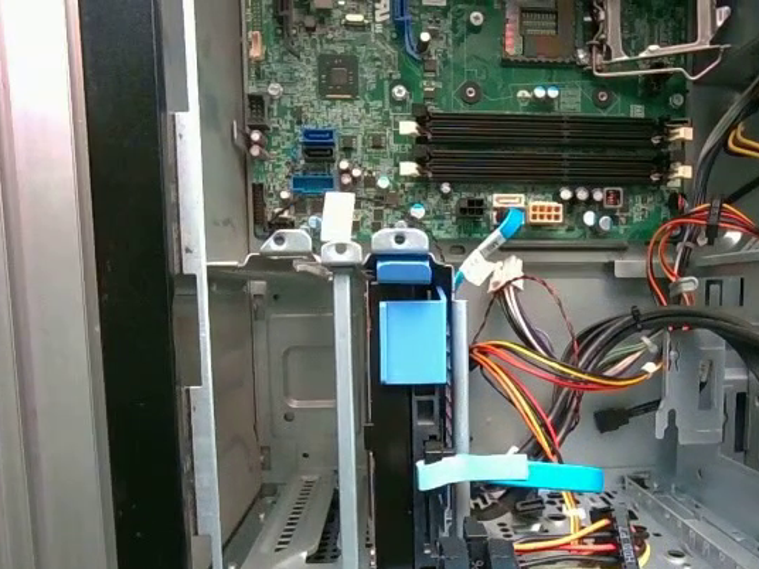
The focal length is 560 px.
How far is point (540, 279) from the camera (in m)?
0.33
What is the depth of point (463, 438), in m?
0.19
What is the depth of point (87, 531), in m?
0.32
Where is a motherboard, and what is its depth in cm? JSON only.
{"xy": [451, 112], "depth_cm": 30.3}
